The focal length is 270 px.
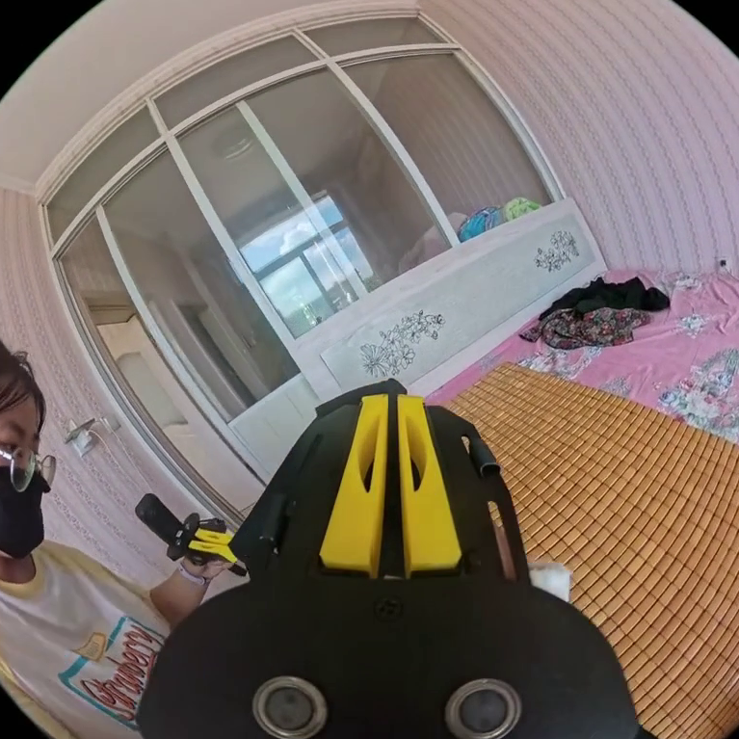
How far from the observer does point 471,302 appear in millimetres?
1022

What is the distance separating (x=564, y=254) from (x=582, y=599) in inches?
55.17

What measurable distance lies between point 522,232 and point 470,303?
17.93 inches

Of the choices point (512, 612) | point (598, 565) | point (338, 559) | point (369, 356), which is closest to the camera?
point (512, 612)

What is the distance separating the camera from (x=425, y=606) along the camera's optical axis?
39mm

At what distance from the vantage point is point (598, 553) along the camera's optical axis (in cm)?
26.2

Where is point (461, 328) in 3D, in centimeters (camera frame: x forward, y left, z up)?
(102.8, -36.5, 16.9)

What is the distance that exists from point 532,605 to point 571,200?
1.74m

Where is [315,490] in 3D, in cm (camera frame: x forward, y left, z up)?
(7.2, 1.6, -3.5)

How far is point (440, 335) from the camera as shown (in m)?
1.02

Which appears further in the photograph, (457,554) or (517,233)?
(517,233)

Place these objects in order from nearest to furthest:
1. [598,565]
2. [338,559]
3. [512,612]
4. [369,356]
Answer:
[512,612] < [338,559] < [598,565] < [369,356]

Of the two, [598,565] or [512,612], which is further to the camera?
[598,565]

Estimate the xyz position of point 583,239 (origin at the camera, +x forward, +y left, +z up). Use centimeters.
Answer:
(106.4, -110.9, 72.6)

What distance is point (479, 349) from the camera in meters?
1.05

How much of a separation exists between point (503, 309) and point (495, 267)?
183 millimetres

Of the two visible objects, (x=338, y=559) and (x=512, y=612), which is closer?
(x=512, y=612)

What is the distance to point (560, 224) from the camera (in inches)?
41.07

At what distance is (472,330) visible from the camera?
103.6 cm

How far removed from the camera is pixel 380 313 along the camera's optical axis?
0.97 m

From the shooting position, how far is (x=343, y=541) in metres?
0.06

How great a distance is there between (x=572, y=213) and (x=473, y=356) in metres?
1.01
